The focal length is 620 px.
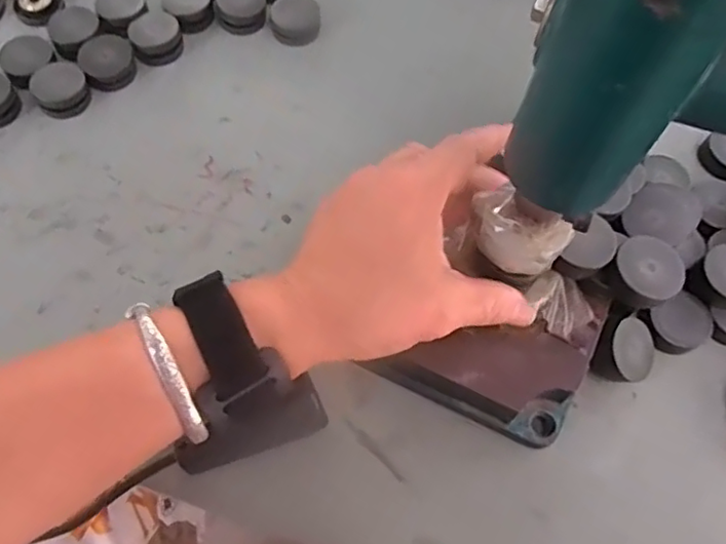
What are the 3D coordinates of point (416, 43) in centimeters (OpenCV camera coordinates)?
(3.6, -15.7, 43.5)

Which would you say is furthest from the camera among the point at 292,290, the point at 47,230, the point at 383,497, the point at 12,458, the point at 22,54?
the point at 22,54

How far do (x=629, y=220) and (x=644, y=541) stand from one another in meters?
0.157

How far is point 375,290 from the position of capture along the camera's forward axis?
0.248 metres

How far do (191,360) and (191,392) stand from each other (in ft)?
0.039

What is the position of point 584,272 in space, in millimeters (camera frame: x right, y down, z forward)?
(107, 0, 307)

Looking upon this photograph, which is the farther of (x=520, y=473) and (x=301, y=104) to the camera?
(x=301, y=104)

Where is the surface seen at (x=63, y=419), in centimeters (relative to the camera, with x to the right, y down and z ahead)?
(-10.4, 5.1, 20.9)

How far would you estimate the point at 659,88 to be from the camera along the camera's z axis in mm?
184

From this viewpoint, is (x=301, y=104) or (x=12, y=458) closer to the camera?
(x=12, y=458)

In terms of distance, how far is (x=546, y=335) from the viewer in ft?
1.011

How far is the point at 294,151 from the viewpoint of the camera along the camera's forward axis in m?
0.388

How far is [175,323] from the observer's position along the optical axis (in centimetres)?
23.8

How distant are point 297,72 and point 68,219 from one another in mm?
175

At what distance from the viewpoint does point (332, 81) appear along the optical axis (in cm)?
41.6

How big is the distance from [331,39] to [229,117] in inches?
3.75

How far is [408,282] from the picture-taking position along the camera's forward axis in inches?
9.88

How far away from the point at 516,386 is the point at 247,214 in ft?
0.590

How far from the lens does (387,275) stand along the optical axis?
0.814 feet

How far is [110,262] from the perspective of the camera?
0.347m

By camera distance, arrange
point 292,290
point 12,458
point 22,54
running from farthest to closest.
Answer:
1. point 22,54
2. point 292,290
3. point 12,458

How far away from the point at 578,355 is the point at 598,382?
3.6cm

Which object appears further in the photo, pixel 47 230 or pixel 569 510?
pixel 47 230
